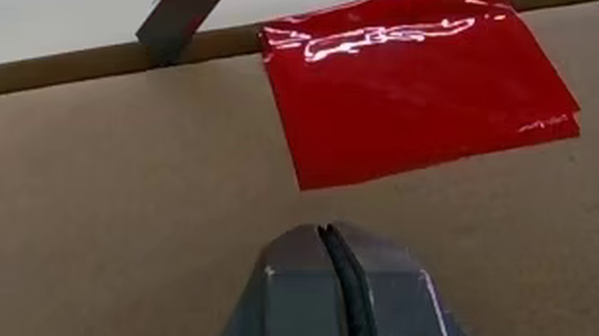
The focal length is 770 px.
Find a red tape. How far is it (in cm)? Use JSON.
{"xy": [397, 82], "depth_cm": 12.5}
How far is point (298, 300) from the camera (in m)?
0.073
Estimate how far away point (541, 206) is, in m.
0.112
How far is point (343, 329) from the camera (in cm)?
6.9
